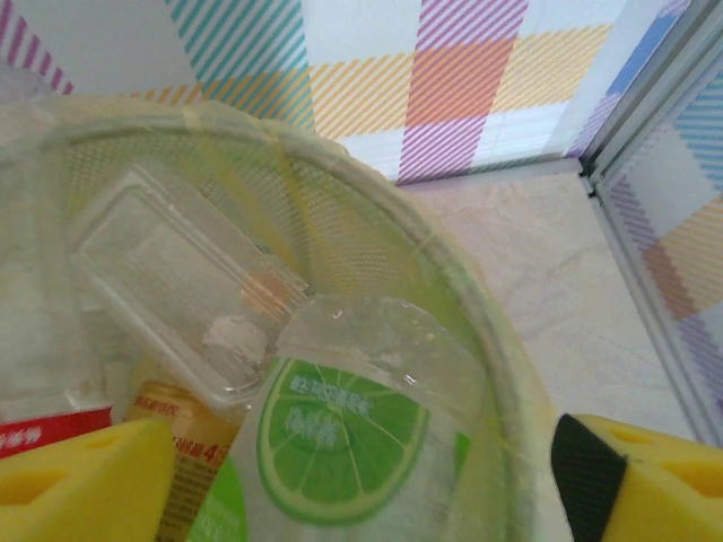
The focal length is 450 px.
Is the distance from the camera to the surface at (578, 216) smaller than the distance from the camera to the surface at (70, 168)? No.
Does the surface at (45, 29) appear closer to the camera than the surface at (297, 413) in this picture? No.
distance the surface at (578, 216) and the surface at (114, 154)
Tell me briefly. Around 465 mm.
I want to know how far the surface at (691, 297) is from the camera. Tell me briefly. Looks like 462 mm.
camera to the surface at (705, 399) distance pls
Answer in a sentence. It's roughly 442 mm from the lens.
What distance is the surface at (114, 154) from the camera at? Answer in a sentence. The camera is 182 mm from the surface at (114, 154).
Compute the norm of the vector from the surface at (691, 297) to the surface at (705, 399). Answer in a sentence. It's about 103 mm.
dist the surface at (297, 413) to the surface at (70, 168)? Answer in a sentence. They're about 146 mm apart.
